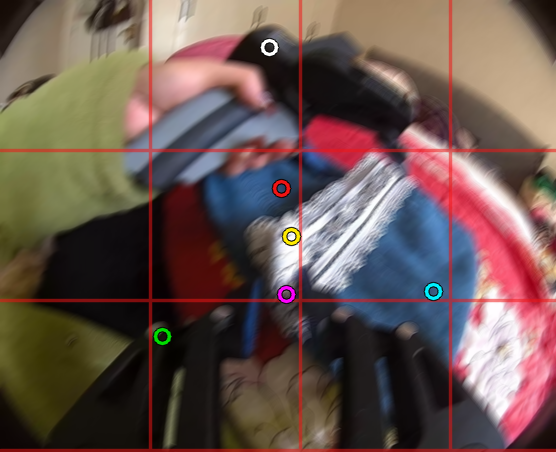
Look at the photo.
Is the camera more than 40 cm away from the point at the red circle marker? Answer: Nope.
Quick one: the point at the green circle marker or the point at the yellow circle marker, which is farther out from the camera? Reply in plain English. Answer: Seen from the camera, of the point at the yellow circle marker and the point at the green circle marker the further one is the point at the yellow circle marker.
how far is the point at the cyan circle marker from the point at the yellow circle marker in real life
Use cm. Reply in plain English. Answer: Going straight from the point at the yellow circle marker to the point at the cyan circle marker covers 12.2 cm.
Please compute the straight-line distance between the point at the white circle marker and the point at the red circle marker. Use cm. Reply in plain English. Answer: Measured point to point, the point at the white circle marker and the point at the red circle marker are 12.6 cm apart.
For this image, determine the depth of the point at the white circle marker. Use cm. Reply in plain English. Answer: Measured from the camera, the point at the white circle marker is 9.8 cm away.
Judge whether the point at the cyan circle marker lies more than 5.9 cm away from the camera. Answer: Yep.
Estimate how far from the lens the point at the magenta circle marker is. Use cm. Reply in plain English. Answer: The point at the magenta circle marker sits 12.0 cm from the camera.
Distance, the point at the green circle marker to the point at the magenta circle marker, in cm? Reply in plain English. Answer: Going straight from the point at the green circle marker to the point at the magenta circle marker covers 7.5 cm.
